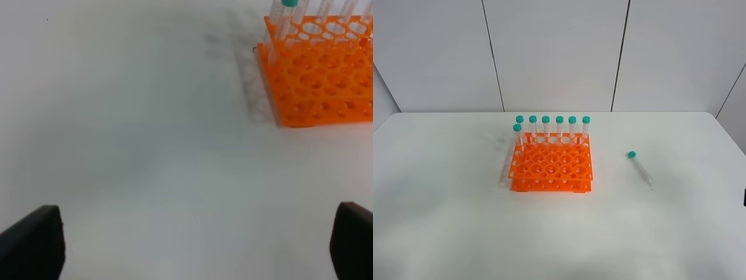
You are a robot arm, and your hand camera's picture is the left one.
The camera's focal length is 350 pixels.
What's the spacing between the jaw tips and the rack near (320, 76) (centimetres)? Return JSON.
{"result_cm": 41.6}
